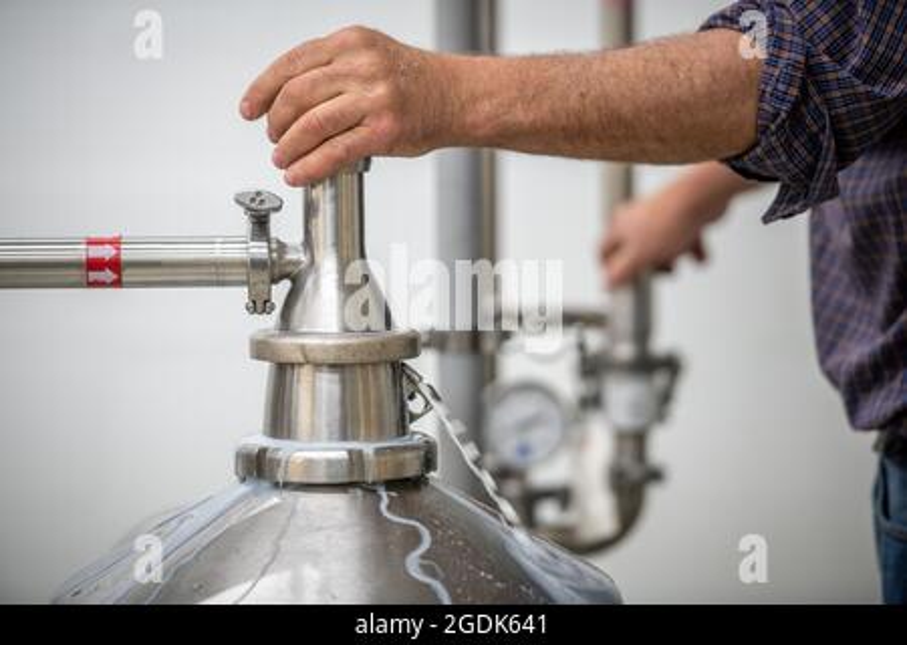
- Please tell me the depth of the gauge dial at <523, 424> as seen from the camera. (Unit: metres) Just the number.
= 1.798
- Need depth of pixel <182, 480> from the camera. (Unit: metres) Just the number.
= 1.788
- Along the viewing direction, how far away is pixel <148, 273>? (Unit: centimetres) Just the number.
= 78.1
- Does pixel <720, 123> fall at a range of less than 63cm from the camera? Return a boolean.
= false
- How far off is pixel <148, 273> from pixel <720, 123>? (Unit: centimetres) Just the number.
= 29.4
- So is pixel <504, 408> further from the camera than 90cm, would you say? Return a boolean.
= true
